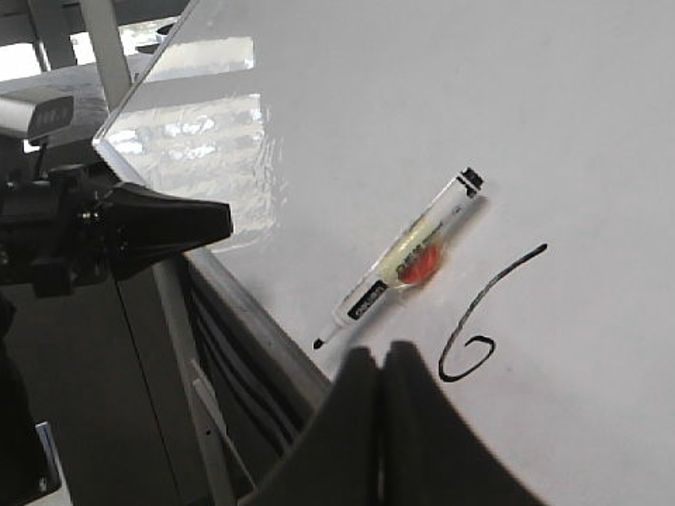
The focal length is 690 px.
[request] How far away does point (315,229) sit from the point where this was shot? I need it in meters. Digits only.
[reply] 0.498
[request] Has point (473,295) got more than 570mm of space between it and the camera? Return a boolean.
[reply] false
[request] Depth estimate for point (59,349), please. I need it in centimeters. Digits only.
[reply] 122.3
